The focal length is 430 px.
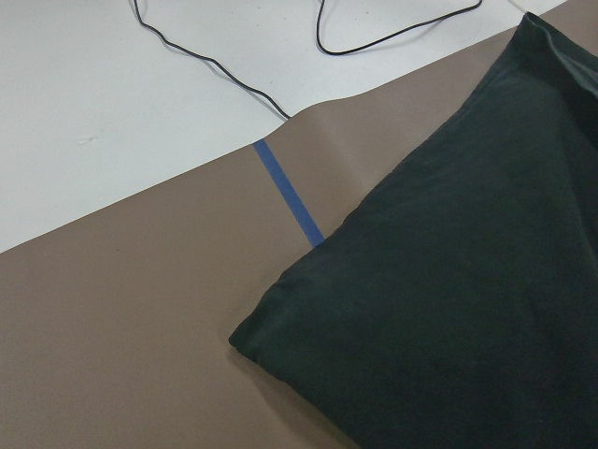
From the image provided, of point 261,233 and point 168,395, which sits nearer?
point 168,395

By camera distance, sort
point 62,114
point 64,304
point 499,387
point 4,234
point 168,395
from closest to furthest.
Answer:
point 499,387, point 168,395, point 64,304, point 4,234, point 62,114

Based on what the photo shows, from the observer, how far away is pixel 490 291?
0.866 feet

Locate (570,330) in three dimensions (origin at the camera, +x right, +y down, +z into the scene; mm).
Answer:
(158, 60, 253)

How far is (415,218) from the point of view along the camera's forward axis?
29.3 centimetres

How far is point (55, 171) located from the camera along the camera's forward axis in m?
0.492

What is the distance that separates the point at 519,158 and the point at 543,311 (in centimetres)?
11.3

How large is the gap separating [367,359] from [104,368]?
0.164 metres

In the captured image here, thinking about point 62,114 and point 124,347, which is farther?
point 62,114

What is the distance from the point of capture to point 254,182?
13.04 inches

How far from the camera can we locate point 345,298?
0.877 ft

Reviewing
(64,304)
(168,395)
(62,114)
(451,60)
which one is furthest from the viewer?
(62,114)

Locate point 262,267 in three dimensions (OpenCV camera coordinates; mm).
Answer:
(-26, 28, 297)

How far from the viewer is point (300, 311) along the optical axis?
264 millimetres

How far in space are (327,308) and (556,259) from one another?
0.151 m

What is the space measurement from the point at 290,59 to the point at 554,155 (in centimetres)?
35.0

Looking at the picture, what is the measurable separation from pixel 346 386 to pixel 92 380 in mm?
157

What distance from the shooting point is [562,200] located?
296 millimetres

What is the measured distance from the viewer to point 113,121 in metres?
0.525

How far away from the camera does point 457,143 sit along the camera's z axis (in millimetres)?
322

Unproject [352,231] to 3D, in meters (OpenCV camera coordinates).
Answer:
(0.036, 0.003, 0.291)

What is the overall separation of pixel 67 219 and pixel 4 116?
0.675ft

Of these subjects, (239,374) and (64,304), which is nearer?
(239,374)
